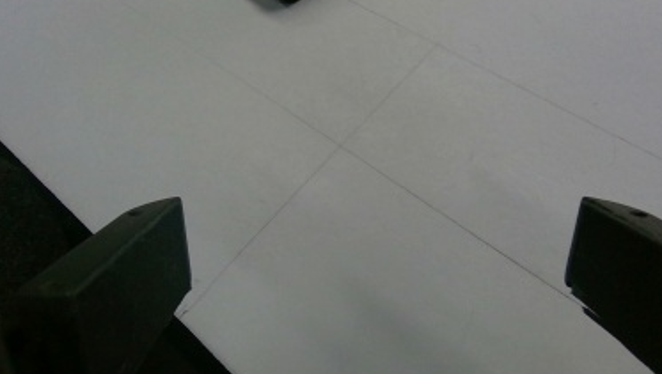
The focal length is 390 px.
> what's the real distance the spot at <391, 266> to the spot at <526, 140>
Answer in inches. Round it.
The spot at <391, 266> and the spot at <526, 140> are 4 inches apart.
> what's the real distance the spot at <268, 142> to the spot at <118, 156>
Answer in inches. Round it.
The spot at <268, 142> and the spot at <118, 156> are 3 inches apart.
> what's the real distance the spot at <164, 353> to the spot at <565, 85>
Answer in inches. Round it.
The spot at <164, 353> and the spot at <565, 85> are 10 inches apart.
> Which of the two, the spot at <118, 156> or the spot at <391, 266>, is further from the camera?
Of the two, the spot at <118, 156> and the spot at <391, 266>, the farther is the spot at <118, 156>.
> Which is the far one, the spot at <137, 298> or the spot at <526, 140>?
Measured from the camera, the farther of the spot at <137, 298> and the spot at <526, 140> is the spot at <526, 140>.
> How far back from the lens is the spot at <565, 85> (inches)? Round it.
From the viewpoint of this photo, the spot at <565, 85> is 8 inches away.
